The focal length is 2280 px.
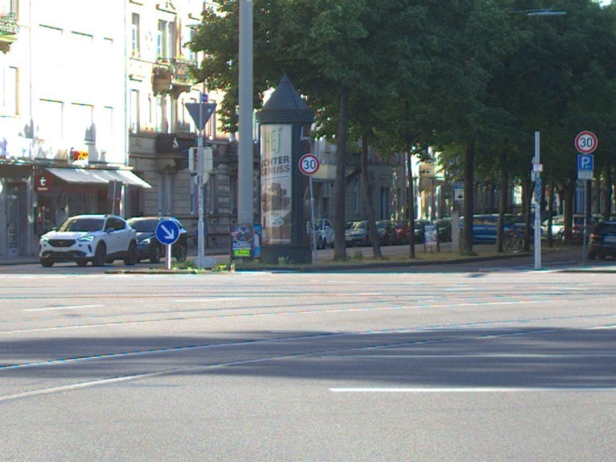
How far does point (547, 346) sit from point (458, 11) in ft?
161

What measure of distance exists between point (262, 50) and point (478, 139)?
738 inches

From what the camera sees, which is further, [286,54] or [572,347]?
[286,54]

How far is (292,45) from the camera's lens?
68.7 metres

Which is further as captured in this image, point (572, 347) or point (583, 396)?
point (572, 347)

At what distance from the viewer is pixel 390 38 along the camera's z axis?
70616 mm

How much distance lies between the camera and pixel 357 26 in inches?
2685

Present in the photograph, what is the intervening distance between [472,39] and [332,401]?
53.8 metres

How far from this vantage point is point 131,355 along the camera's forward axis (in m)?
20.3

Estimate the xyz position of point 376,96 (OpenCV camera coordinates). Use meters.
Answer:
(2.21, -4.34, 73.83)

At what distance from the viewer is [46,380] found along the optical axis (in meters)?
17.4

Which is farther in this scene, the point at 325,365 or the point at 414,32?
the point at 414,32

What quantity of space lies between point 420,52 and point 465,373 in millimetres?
50029

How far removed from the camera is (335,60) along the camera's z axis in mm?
67677

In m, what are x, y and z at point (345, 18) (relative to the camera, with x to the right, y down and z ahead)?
(1.08, -6.10, 66.07)

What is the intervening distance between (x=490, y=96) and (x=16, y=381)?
58393 millimetres

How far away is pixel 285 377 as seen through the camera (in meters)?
18.1

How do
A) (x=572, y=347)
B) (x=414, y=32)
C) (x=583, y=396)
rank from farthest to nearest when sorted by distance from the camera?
1. (x=414, y=32)
2. (x=572, y=347)
3. (x=583, y=396)

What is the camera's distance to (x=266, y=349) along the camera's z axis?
21.2 m

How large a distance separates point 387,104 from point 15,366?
2203 inches

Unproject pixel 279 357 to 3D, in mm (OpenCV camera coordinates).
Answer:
(-250, 1100, 19872)

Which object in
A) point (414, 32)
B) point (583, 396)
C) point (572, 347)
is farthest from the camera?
point (414, 32)

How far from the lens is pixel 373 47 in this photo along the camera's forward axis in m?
68.6
